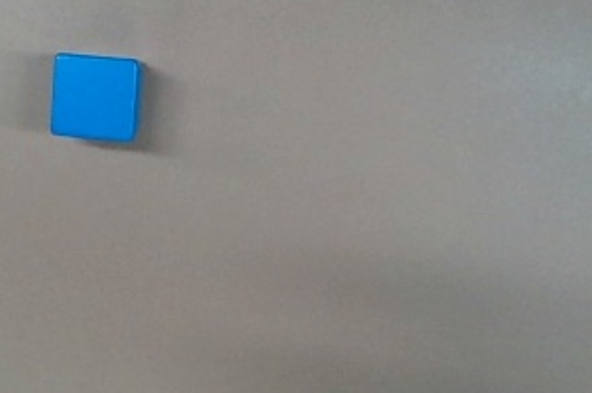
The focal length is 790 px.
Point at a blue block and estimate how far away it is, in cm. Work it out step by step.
Location: (94, 90)
Opposite edges: (53, 94), (138, 101)
Span in pixels = sqrt((138 - 53)**2 + (101 - 94)**2) = 85 px
Physical span ~ 5.0 cm
Depth = focal length * physical span / span in pixels = 790 * 5.0 / 85 = 46.5 cm
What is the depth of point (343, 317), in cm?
53.4
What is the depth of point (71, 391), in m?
0.539
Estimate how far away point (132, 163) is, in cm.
52.1
